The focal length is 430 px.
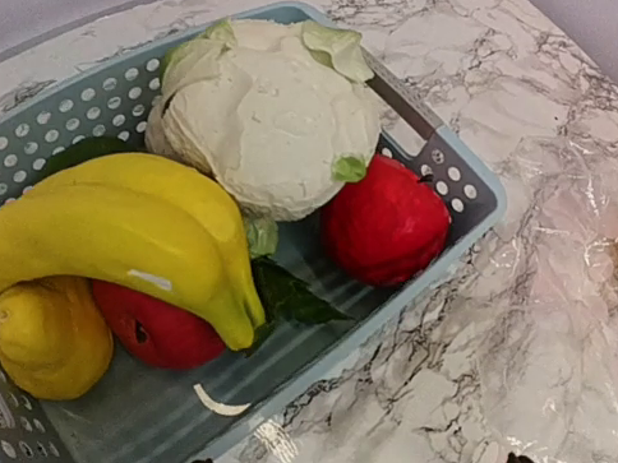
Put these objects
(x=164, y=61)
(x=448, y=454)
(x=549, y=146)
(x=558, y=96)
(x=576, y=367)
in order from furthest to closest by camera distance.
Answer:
1. (x=558, y=96)
2. (x=549, y=146)
3. (x=576, y=367)
4. (x=448, y=454)
5. (x=164, y=61)

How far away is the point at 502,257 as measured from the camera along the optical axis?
1.031 ft

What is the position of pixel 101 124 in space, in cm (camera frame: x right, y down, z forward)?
(-13.5, -7.0, 25.4)

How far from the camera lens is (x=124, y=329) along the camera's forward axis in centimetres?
19.4

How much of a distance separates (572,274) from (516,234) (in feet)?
0.213

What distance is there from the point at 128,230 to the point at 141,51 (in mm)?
149

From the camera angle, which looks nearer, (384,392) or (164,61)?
(164,61)

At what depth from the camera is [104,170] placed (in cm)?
16.9

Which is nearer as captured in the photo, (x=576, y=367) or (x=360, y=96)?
(x=360, y=96)

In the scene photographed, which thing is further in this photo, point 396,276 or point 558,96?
point 558,96

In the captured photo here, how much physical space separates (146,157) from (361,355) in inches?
6.72

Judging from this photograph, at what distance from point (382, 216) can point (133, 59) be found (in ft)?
0.574

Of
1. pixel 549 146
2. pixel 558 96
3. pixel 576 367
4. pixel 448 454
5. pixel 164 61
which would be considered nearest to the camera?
pixel 164 61

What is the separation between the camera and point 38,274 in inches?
5.84

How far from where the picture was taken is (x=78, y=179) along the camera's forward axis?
166 millimetres

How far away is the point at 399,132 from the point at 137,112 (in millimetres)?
175

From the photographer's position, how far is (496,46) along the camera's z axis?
467mm

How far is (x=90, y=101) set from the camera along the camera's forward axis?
0.234 m

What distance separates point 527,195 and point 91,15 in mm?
459

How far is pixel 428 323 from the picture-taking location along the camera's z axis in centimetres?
27.7

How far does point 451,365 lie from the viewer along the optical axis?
26.5 cm

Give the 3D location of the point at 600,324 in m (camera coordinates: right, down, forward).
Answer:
(0.248, 0.077, 0.303)

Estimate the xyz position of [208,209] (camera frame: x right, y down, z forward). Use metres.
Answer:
(-0.040, -0.009, 0.170)
